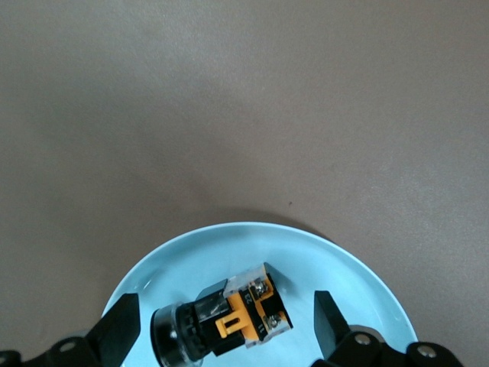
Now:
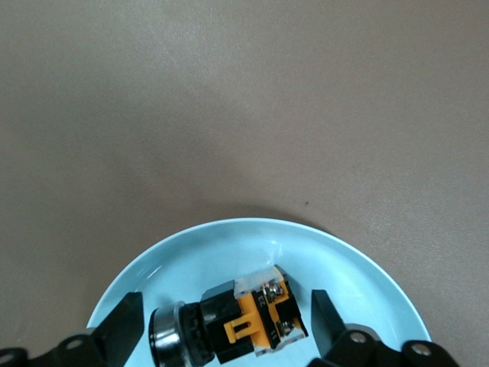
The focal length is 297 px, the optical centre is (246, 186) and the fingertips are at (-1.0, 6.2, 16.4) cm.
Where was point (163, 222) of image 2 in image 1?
[163, 226]
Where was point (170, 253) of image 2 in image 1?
[169, 257]
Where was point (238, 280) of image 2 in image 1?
[231, 278]
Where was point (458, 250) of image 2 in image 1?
[438, 238]
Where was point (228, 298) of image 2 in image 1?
[218, 297]
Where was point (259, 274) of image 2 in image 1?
[249, 273]
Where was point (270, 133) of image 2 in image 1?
[264, 132]
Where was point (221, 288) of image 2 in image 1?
[214, 287]
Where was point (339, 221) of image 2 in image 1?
[322, 218]
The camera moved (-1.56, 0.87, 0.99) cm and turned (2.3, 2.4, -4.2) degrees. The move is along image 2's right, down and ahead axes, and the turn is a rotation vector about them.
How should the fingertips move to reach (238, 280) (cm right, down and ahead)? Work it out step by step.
In image 1: (231, 278)
Lens distortion: small
With the camera's turn undone = (231, 278) rotated by (-2.3, -2.4, 4.2) degrees = (211, 290)
Parallax in x = 211 - 238 = -27 px
Pixels from centre = 211 - 246 = -35 px
Depth = (focal length * move right - pixels from centre * move ahead) / parallax = (297 * (-1.56) - (-35) * 0.99) / (-27) = (-463.32 - (-34.65)) / (-27) = -428.67 / (-27) = 15.9 cm
Right of the camera = (x - centre x) * depth / focal length = (238 - 246) * 15.9 / 297 = -0.4 cm
Down from the camera = (y - centre y) * depth / focal length = (280 - 186) * 15.9 / 297 = 5.0 cm
Offset = (right, down, depth) - fingertips = (-0.4, 5.0, 15.9) - (-1.0, 6.2, 16.4) = (0.6, -1.2, -0.5) cm
Between the fingers? maybe
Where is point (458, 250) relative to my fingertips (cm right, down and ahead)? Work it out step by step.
In image 1: (438, 238)
Lens distortion: small
With the camera's turn undone = (438, 238) rotated by (-2.3, -2.4, 4.2) degrees = (418, 262)
Parallax in x = 418 - 458 = -40 px
Pixels from centre = 418 - 246 = 172 px
Depth = (focal length * move right - pixels from centre * move ahead) / parallax = (297 * (-1.56) - 172 * 0.99) / (-40) = (-463.32 - 170.28) / (-40) = -633.6 / (-40) = 15.8 cm
Right of the camera = (x - centre x) * depth / focal length = (458 - 246) * 15.8 / 297 = 11.3 cm
Down from the camera = (y - centre y) * depth / focal length = (250 - 186) * 15.8 / 297 = 3.4 cm
Offset = (right, down, depth) - fingertips = (11.3, 3.4, 15.8) - (-1.0, 6.2, 16.4) = (12.3, -2.8, -0.6) cm
Between the fingers? no
